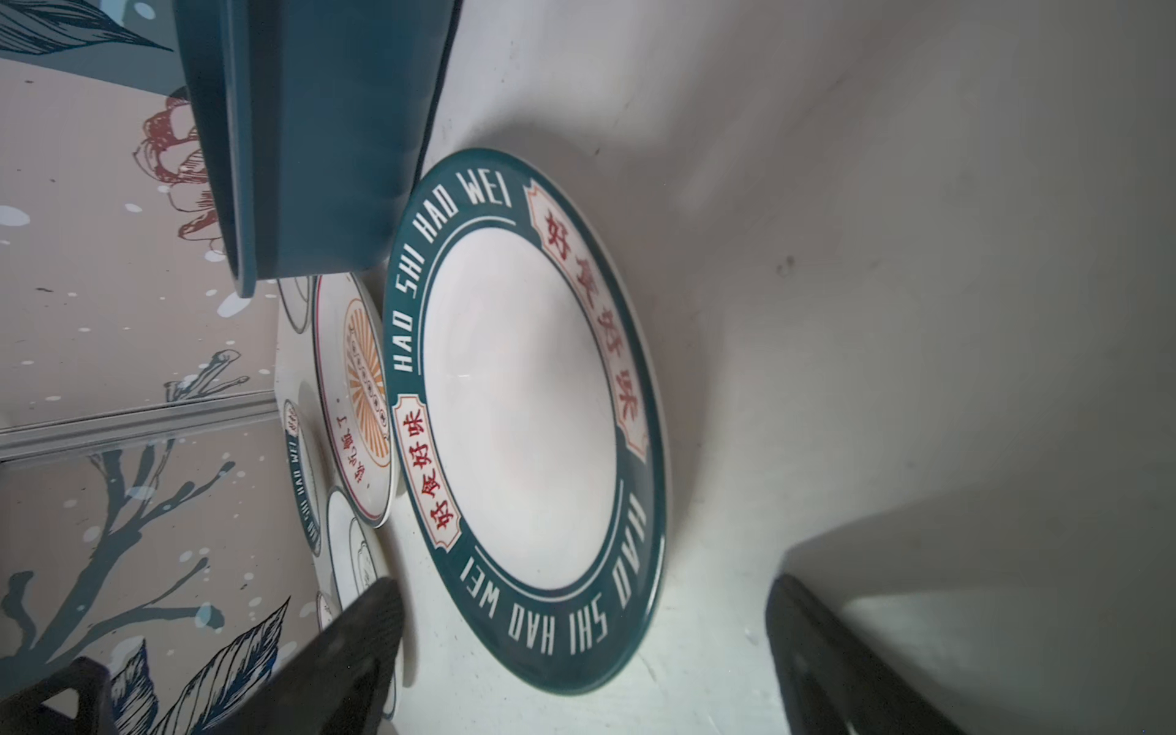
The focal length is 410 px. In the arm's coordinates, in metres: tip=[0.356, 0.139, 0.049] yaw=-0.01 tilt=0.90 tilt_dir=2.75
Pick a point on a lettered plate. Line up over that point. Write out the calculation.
Lettered plate: pixel (520, 378)
Where the gripper would land: (641, 558)
Error right in the image ≈ -0.072 m
Error up in the image ≈ 0.032 m
Image right, in the arm's axes = (cos(yaw), sin(yaw)) = (cos(-0.01), sin(-0.01)) = (1.000, -0.010)
Image up, in the arm's axes = (-sin(yaw), cos(yaw)) = (0.010, 1.000)
Move = error right × image right + error up × image up = -0.072 × (1.000, -0.010) + 0.032 × (0.010, 1.000) = (-0.072, 0.033) m
Target = tip + move = (0.356, 0.139) + (-0.072, 0.033) = (0.284, 0.172) m
Length of the move = √((-0.072)² + 0.033²) = 0.079 m
Lined up already (within 0.02 m)? 0.079 ≥ 0.02, so no
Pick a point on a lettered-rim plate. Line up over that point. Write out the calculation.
Lettered-rim plate: pixel (565, 636)
Where the gripper would land: (641, 558)
Error right in the image ≈ -0.036 m
Error up in the image ≈ -0.046 m
Image right, in the arm's axes = (cos(yaw), sin(yaw)) = (cos(-0.01), sin(-0.01)) = (1.000, -0.010)
Image up, in the arm's axes = (-sin(yaw), cos(yaw)) = (0.010, 1.000)
Move = error right × image right + error up × image up = -0.036 × (1.000, -0.010) + (-0.046) × (0.010, 1.000) = (-0.036, -0.046) m
Target = tip + move = (0.356, 0.139) + (-0.036, -0.046) = (0.320, 0.093) m
Length of the move = √((-0.036)² + (-0.046)²) = 0.058 m
Lined up already (within 0.02 m)? 0.058 ≥ 0.02, so no
